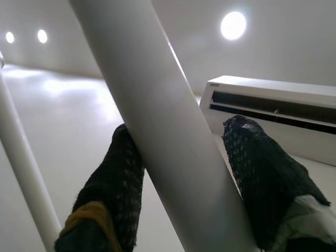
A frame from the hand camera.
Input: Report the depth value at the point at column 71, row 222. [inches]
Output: 2.4 in
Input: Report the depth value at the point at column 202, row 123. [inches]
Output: 3.1 in
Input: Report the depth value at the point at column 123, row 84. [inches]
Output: 2.8 in
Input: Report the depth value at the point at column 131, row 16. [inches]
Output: 2.7 in
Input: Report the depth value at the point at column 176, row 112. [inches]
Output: 2.8 in
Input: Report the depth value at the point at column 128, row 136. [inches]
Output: 3.1 in
